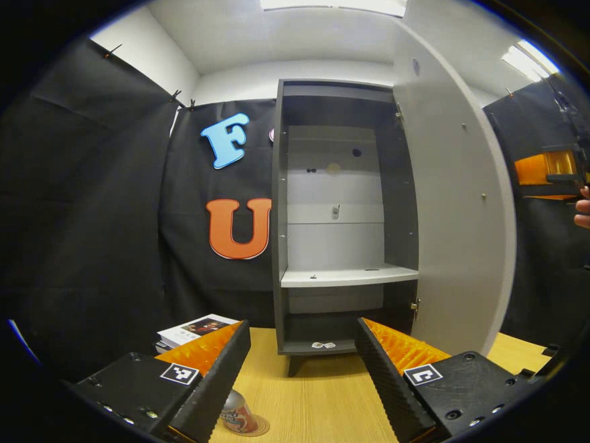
### pixel (336, 76) vs the open cabinet @ (345, 220), which is further away
Pixel (336, 76) is the more distant one.

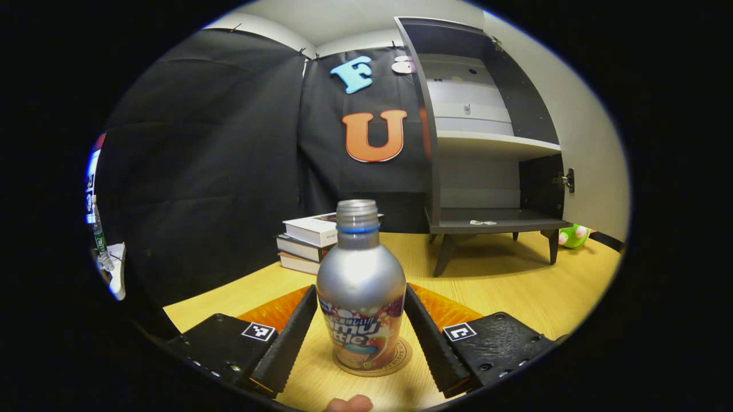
### the bottle @ (361, 297) vs pixel (266, 122), which is further away
Pixel (266, 122) is the more distant one.

